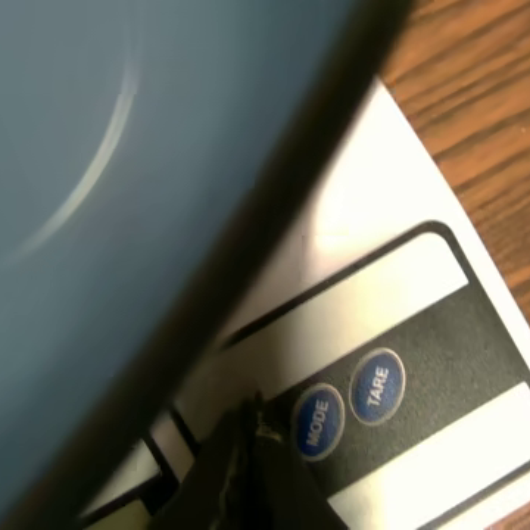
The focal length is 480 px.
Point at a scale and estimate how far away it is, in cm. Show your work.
Location: (380, 343)
Edge pixels: (239, 309), (526, 502)
Size in pixels = √((526 − 239)² + (502 − 309)²) = 346 px
Actual size ≈ 7.2 cm
Depth = focal length × actual size ÷ size in pixels = 480 × 7.2 ÷ 346 = 10.0 cm
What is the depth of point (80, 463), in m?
0.099
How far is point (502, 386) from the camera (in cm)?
9.8
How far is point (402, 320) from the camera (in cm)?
9.8
